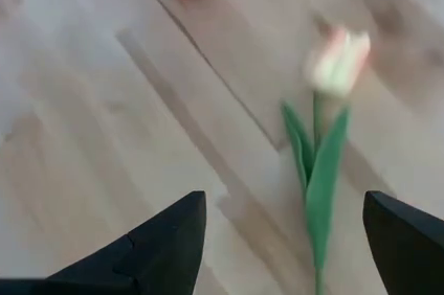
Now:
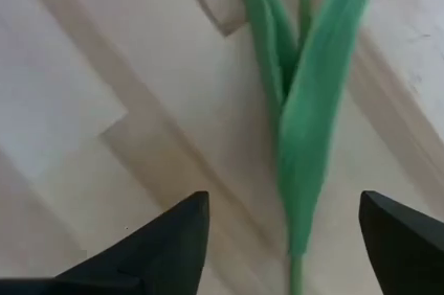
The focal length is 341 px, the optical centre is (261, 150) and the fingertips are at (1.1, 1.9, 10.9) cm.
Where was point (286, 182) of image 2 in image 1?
[310, 227]
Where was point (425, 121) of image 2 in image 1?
[392, 193]
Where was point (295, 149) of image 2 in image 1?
[314, 205]
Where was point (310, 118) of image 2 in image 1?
[321, 190]
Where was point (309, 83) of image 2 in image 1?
[319, 176]
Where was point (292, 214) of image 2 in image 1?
[315, 244]
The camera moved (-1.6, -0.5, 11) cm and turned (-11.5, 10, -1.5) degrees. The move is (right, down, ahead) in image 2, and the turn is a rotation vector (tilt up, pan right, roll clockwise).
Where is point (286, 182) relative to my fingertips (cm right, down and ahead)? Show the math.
Match in image 1: (310, 227)
Lens distortion: small
Corrected for the turn = (310, 227) rotated by (11.5, -10, 1.5) degrees = (248, 157)
Disparity in x = 248 - 286 = -38 px
Pixels from centre = 248 - 261 = -13 px
Depth = (focal length * move right - pixels from centre * move ahead) / disparity = (341 * (-1.6) - (-13) * 11) / (-38) = (-545.6 - (-143)) / (-38) = -402.6 / (-38) = 10.6 cm
Right of the camera = (x - centre x) * depth / focal length = (286 - 261) * 10.6 / 341 = 0.8 cm
Down from the camera = (y - centre y) * depth / focal length = (182 - 150) * 10.6 / 341 = 1.0 cm
Offset = (right, down, depth) - fingertips = (0.8, 1.0, 10.6) - (1.1, 1.9, 10.9) = (-0.3, -0.9, -0.3) cm
If I closed now, would that point be between the fingertips? yes
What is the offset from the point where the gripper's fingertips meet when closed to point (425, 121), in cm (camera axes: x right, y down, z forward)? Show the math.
Match in image 1: (392, 193)
Lens distortion: small
Corrected for the turn = (392, 193) rotated by (11.5, -10, 1.5) degrees = (326, 126)
Disparity in x = 326 - 425 = -99 px
Pixels from centre = 326 - 261 = 65 px
Depth = (focal length * move right - pixels from centre * move ahead) / disparity = (341 * (-1.6) - 65 * 11) / (-99) = (-545.6 - 715) / (-99) = -1260.6 / (-99) = 12.7 cm
Right of the camera = (x - centre x) * depth / focal length = (425 - 261) * 12.7 / 341 = 6.1 cm
Down from the camera = (y - centre y) * depth / focal length = (121 - 150) * 12.7 / 341 = -1.1 cm
Offset = (right, down, depth) - fingertips = (6.1, -1.1, 12.7) - (1.1, 1.9, 10.9) = (5.0, -3.0, 1.8) cm
If I closed now, would that point be between the fingertips? no
